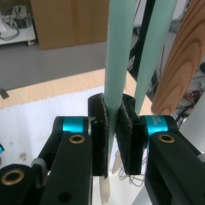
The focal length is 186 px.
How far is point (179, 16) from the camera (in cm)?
228.4
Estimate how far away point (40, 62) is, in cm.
175.5
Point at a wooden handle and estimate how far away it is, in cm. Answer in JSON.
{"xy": [189, 56], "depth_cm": 11.6}
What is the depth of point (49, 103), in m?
0.571
